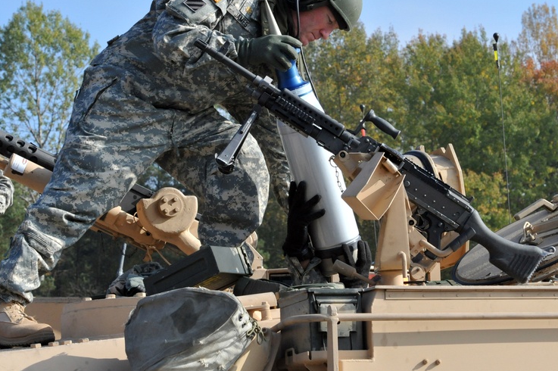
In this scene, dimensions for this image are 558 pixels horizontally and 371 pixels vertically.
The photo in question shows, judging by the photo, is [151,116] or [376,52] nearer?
[151,116]

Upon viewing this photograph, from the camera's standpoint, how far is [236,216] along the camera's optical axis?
5.80 metres

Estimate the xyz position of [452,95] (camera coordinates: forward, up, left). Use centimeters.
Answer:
(3449, 304, -582)

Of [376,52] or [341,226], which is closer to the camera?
[341,226]

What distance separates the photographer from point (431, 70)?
37.2m

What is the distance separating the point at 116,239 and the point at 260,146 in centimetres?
236

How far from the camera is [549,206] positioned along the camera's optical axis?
6138 mm

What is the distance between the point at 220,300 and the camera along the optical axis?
3.72 metres

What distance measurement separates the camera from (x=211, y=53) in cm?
515

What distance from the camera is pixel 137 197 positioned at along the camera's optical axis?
8.22 meters

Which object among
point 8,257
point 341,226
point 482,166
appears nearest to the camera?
point 8,257

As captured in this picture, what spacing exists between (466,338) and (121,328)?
162 centimetres

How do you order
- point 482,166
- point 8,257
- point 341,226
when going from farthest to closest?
point 482,166
point 341,226
point 8,257

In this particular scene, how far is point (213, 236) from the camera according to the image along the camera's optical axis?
5816 millimetres

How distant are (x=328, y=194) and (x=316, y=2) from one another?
3.50 feet

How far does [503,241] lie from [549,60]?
40649 millimetres

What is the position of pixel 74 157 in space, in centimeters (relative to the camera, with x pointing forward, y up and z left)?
(508, 14, 102)

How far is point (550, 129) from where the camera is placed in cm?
3413

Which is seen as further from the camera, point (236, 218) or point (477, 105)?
point (477, 105)

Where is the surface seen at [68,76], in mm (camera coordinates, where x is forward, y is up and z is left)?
(33082, 3542, 6817)

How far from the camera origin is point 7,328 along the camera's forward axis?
14.5ft

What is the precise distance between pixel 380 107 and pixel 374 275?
30727 mm

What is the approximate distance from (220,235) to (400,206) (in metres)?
1.41
